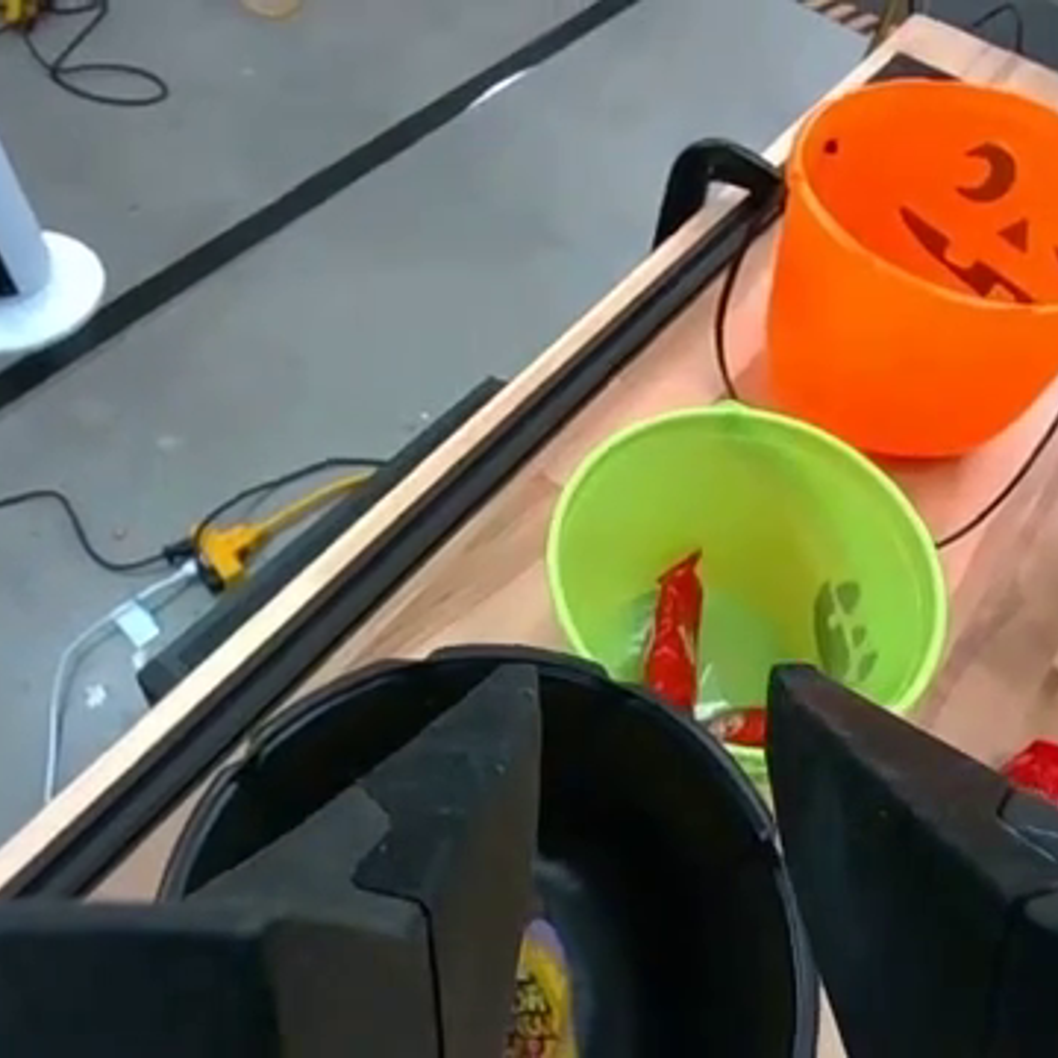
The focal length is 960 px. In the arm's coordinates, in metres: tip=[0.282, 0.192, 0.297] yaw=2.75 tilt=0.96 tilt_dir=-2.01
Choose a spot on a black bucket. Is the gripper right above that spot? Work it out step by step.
Black bucket: pixel (662, 883)
Going straight down, the gripper lands at: (545, 1051)
Offset right in the picture ≈ 0.038 m
Offset up in the picture ≈ 0.048 m
Picture right, in the arm's axes = (cos(yaw), sin(yaw)) = (cos(2.75), sin(2.75)) = (-0.924, 0.382)
Picture up, in the arm's axes = (-sin(yaw), cos(yaw)) = (-0.382, -0.924)
Move = offset right × picture right + offset up × picture up = 0.038 × (-0.924, 0.382) + 0.048 × (-0.382, -0.924) = (-0.053, -0.030) m
New position = tip + move = (0.282, 0.192) + (-0.053, -0.030) = (0.229, 0.162) m
Distance to move = √((-0.053)² + (-0.030)²) = 0.061 m
Lined up (within 0.02 m)? 0.061 ≥ 0.02, so no
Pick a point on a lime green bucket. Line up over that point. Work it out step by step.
Lime green bucket: pixel (727, 483)
Going straight down, the gripper lands at: (545, 1051)
Offset right in the picture ≈ 0.071 m
Offset up in the picture ≈ 0.209 m
Picture right, in the arm's axes = (cos(yaw), sin(yaw)) = (cos(2.75), sin(2.75)) = (-0.924, 0.382)
Picture up, in the arm's axes = (-sin(yaw), cos(yaw)) = (-0.382, -0.924)
Move = offset right × picture right + offset up × picture up = 0.071 × (-0.924, 0.382) + 0.209 × (-0.382, -0.924) = (-0.145, -0.166) m
New position = tip + move = (0.282, 0.192) + (-0.145, -0.166) = (0.137, 0.026) m
Distance to move = √((-0.145)² + (-0.166)²) = 0.220 m
Lined up before moving (within 0.02 m)? 0.220 ≥ 0.02, so no
